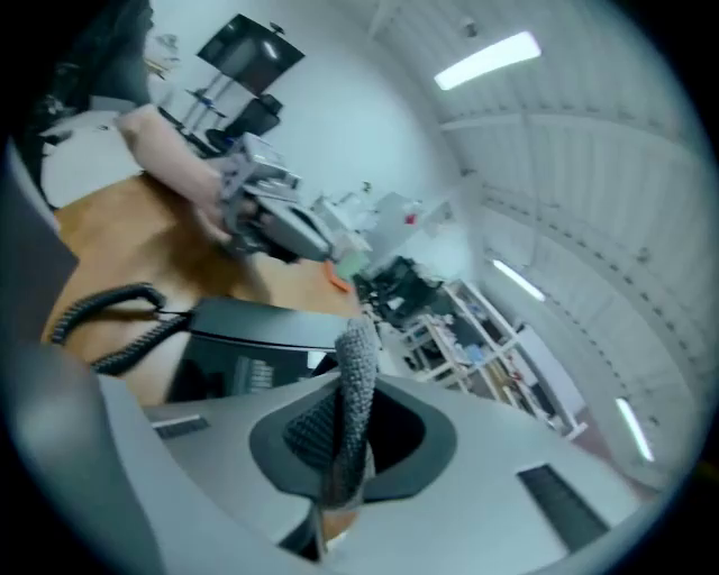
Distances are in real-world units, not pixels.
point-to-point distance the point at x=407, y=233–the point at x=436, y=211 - 3 feet
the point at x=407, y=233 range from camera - 8 feet
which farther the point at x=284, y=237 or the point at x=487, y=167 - the point at x=487, y=167
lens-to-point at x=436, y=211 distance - 9 feet
